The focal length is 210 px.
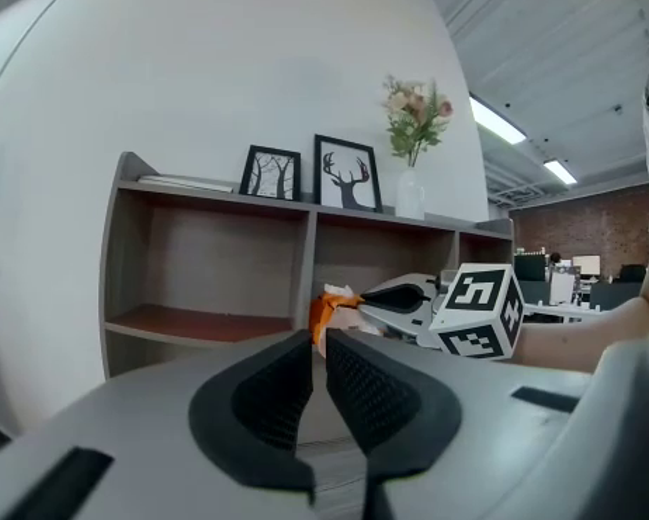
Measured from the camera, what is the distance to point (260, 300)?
428 millimetres

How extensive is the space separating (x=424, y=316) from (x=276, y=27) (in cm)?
82.3

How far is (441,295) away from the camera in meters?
0.232

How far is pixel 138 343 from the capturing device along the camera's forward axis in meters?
0.322

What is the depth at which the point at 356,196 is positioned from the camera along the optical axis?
43.6 centimetres

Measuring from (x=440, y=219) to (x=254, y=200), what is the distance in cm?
50.8

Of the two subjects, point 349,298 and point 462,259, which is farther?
point 462,259

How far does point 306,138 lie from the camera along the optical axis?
443mm

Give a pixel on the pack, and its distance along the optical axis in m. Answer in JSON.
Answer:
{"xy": [323, 315], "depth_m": 0.316}

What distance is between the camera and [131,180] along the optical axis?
0.259m

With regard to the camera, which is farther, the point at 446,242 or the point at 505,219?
the point at 505,219

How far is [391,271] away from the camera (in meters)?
0.513

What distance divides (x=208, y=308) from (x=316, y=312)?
231 millimetres

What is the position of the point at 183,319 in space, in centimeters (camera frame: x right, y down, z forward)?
(-24.8, 11.4, 33.9)

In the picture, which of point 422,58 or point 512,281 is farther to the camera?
point 422,58

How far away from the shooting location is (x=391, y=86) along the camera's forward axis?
0.338m

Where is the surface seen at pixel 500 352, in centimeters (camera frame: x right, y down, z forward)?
(16.7, 9.5, 16.8)

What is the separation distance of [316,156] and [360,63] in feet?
1.287
